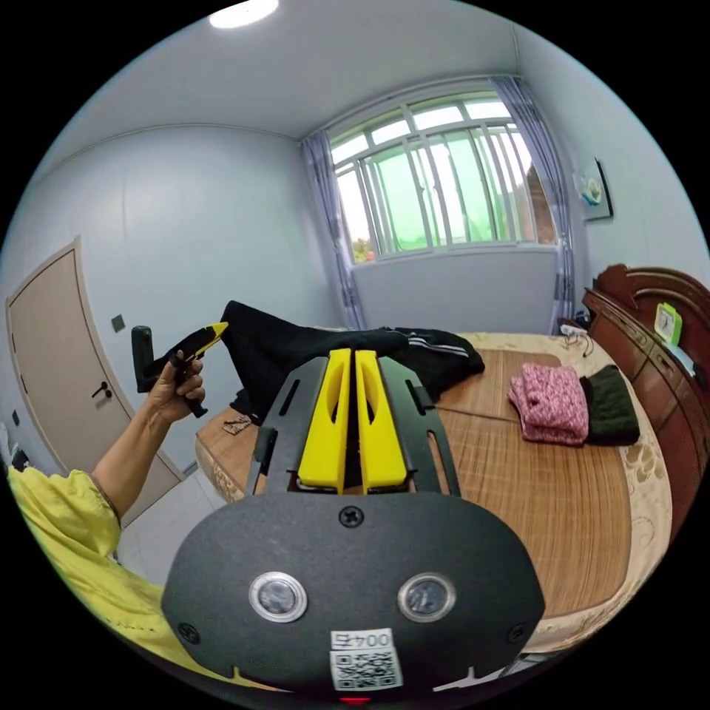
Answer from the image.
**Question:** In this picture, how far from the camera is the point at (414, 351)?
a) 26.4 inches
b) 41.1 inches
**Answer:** b

